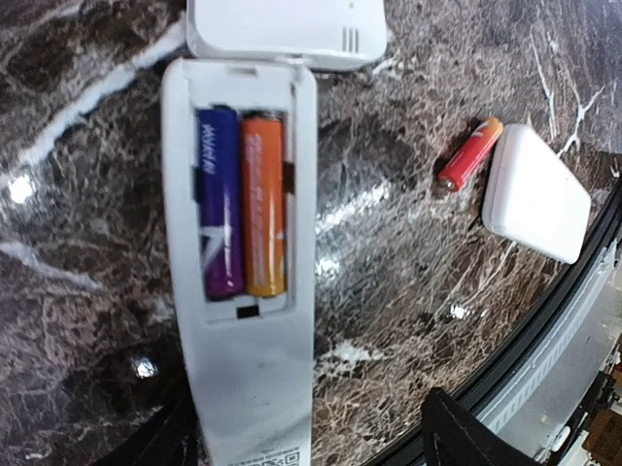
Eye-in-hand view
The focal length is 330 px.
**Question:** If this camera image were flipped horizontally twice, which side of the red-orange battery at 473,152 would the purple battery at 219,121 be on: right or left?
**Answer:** Left.

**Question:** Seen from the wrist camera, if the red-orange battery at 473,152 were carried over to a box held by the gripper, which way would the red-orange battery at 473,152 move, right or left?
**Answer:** Left.

